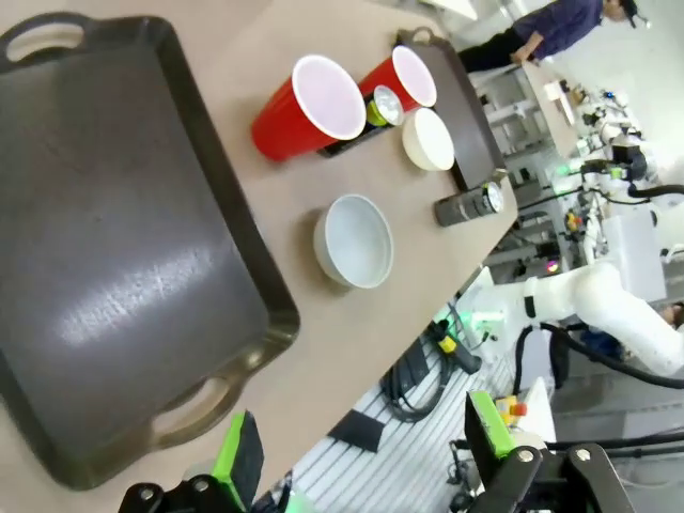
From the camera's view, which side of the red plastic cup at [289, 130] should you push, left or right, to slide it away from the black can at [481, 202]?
right
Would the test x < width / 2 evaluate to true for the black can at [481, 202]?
no
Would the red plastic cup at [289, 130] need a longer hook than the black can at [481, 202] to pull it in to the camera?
no
